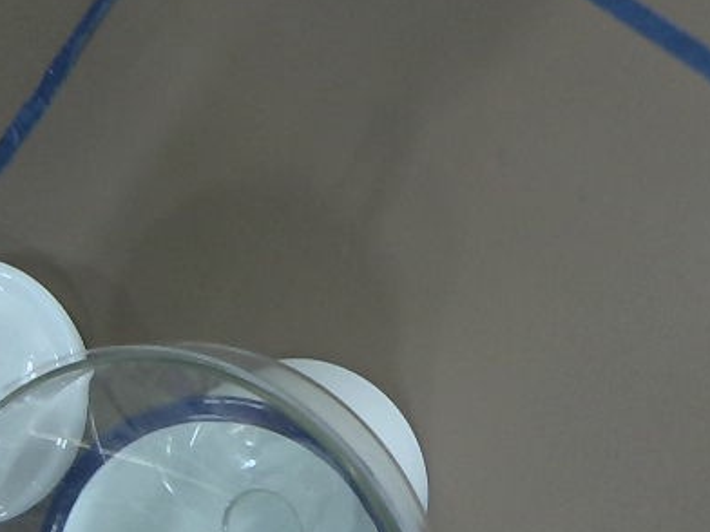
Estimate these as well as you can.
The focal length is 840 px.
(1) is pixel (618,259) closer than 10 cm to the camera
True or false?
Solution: False.
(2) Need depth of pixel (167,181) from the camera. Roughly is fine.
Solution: About 34 cm.
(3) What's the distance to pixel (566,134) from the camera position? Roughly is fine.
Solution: About 31 cm.
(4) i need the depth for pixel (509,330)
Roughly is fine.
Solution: About 32 cm.
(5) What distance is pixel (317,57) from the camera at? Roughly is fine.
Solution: About 32 cm.
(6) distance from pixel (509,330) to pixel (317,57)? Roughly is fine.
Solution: About 13 cm.
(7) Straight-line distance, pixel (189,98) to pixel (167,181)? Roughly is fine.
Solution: About 3 cm.
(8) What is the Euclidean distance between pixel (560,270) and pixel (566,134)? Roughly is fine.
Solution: About 5 cm.
